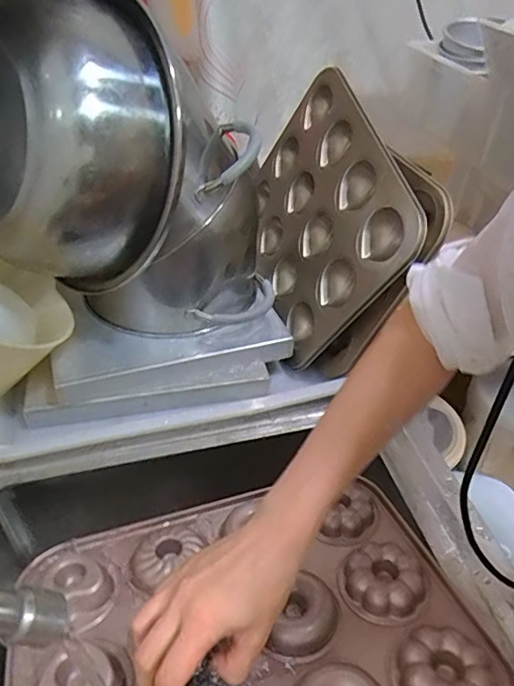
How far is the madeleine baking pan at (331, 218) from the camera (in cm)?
67.6
